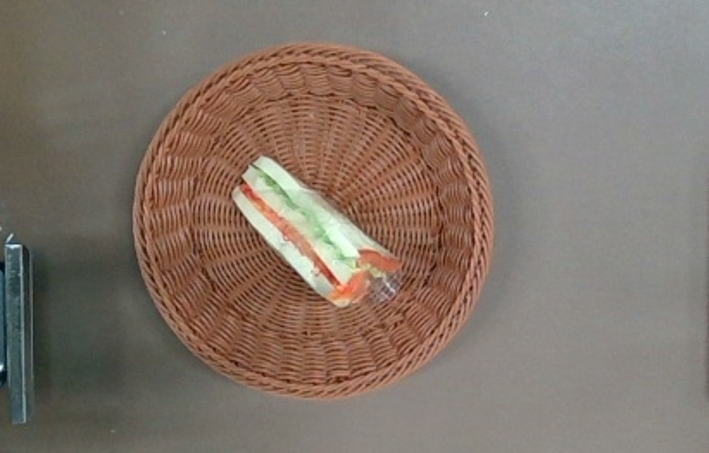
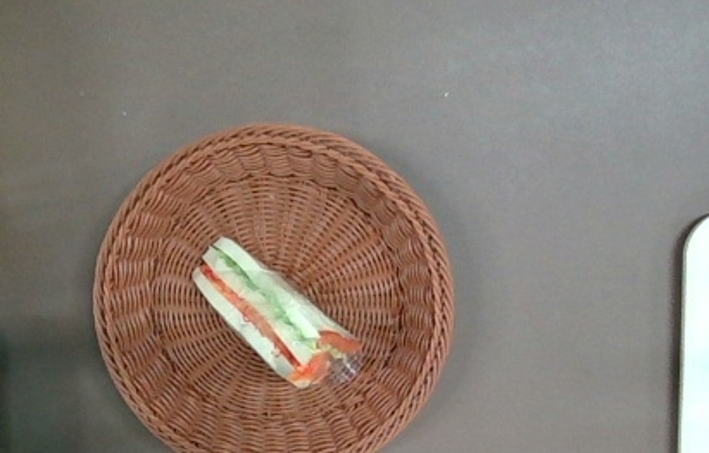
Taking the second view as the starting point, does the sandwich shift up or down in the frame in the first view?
up
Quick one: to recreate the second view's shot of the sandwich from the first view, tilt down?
no
